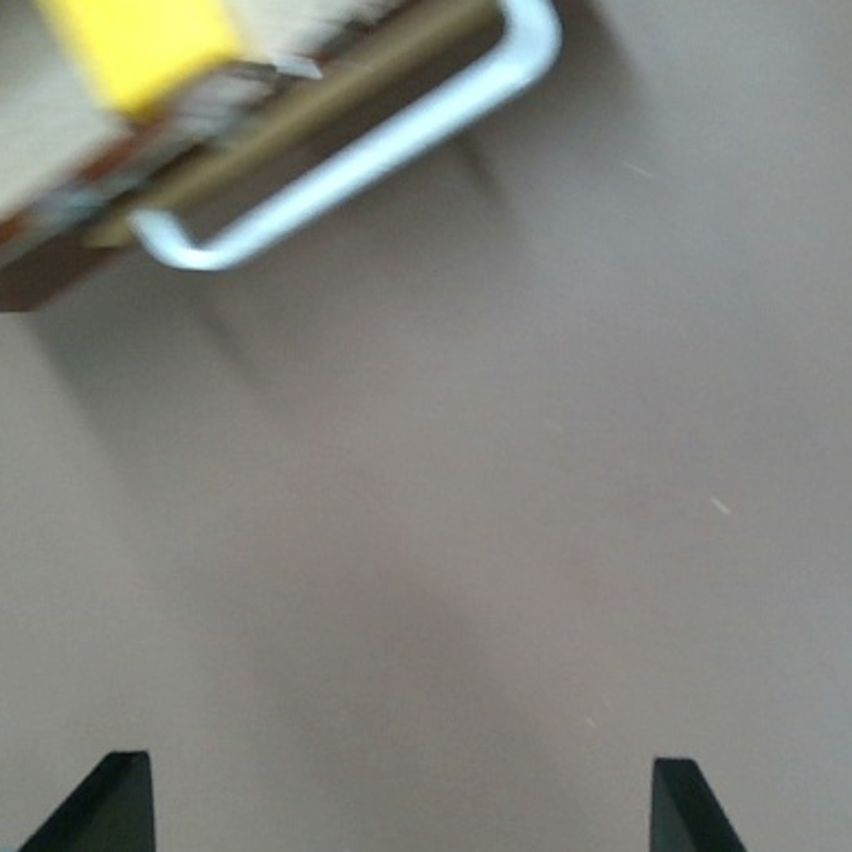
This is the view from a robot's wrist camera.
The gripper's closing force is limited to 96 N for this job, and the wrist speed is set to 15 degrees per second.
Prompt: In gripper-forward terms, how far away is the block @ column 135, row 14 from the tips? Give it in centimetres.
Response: 15.2 cm

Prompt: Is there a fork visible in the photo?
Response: No, there is no fork visible in the photo.

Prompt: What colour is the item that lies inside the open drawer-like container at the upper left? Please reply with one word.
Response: Yellow

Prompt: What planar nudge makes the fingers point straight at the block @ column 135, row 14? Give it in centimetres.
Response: Left by 10.2 cm, up by 20.1 cm

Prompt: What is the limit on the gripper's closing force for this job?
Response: 96 N

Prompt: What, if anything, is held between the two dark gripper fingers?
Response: Nothing at all

